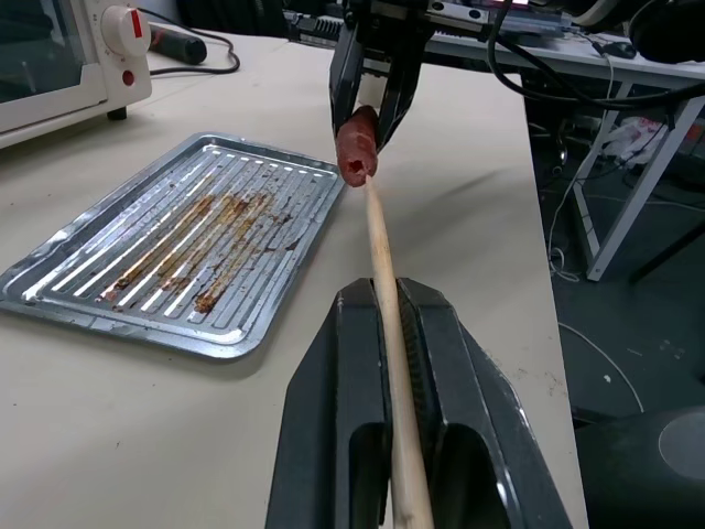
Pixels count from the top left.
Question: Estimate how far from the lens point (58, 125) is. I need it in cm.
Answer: The camera is 32.4 cm from point (58, 125).

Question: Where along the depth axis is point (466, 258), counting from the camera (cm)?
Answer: Depth: 28.0 cm.

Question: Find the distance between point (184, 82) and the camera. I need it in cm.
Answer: Roughly 54.4 cm.

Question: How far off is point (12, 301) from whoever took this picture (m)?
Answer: I'd say 0.204 m.

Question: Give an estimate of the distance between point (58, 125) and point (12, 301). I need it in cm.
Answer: It's about 18.3 cm.

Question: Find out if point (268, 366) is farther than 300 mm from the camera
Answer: no

